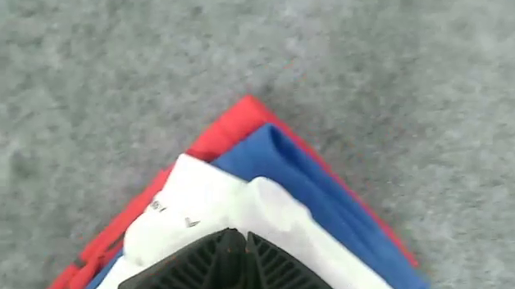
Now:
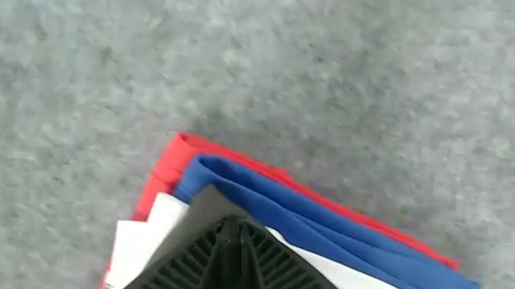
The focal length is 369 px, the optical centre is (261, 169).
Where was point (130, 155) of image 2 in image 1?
[190, 98]
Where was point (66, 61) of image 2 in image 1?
[163, 6]
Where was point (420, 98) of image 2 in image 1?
[423, 124]
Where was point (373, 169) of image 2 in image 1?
[372, 169]
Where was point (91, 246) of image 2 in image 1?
[137, 162]
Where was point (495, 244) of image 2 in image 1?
[446, 258]
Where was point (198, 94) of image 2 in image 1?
[258, 66]
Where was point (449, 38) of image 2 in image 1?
[458, 84]
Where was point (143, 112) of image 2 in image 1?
[211, 67]
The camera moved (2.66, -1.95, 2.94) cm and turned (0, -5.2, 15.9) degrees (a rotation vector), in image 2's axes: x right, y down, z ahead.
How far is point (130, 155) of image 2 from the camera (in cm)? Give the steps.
Match in image 1: (190, 98)
Lens distortion: small
With the camera's turn undone = (190, 98) rotated by (0, 5.2, -15.9) degrees = (207, 116)
Parallax in x = 207 - 130 = 77 px
Pixels from centre = 207 - 261 = -54 px
Depth = (focal length * move right - pixels from centre * move ahead) / parallax = (369 * 2.66 - (-54) * 2.94) / 77 = (981.54 - (-158.76)) / 77 = 1140.3 / 77 = 14.8 cm
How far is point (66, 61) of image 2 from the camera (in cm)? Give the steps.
Match in image 1: (163, 6)
Lens distortion: small
With the camera's turn undone = (163, 6) rotated by (0, 5.2, -15.9) degrees = (158, 38)
Parallax in x = 158 - 66 = 92 px
Pixels from centre = 158 - 261 = -103 px
Depth = (focal length * move right - pixels from centre * move ahead) / parallax = (369 * 2.66 - (-103) * 2.94) / 92 = (981.54 - (-302.82)) / 92 = 1284.36 / 92 = 14.0 cm
